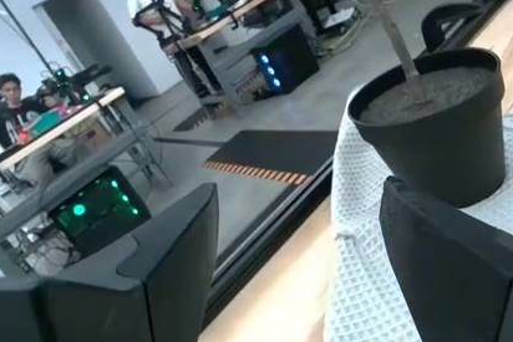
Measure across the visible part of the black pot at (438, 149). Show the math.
Physical span ≈ 10.5 cm
Edge pixels: (359, 129), (502, 127)
Span in the image = √((502 - 359)² + (129 - 127)²) = 143 px
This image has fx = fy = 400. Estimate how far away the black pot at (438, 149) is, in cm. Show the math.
Depth = focal length · physical span / span in the image = 400 · 10.5 / 143 = 29.4 cm
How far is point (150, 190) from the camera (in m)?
2.994
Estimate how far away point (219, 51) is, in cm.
354.7
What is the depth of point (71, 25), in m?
4.761
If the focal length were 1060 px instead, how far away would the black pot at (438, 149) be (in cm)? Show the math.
Depth = focal length · physical span / span in the image = 1060 · 10.5 / 143 = 77.8 cm
